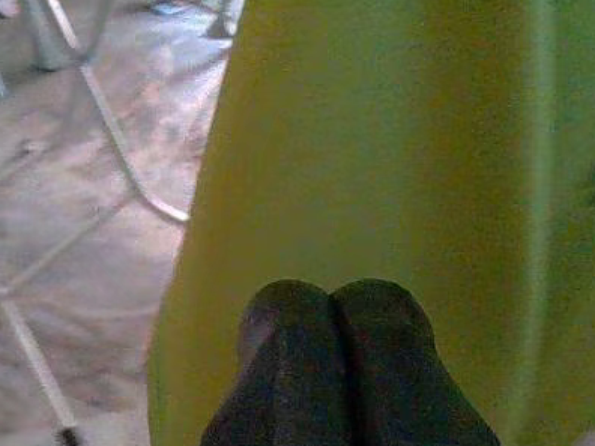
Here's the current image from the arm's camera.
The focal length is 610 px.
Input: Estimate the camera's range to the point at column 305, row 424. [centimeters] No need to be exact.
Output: 6 centimeters
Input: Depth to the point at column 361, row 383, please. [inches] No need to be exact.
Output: 3 inches
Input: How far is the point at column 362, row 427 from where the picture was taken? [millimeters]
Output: 64 millimeters
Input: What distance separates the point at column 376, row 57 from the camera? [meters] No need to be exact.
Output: 0.11 meters
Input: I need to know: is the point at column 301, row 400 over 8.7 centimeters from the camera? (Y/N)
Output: N
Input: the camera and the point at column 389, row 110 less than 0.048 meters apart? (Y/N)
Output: N
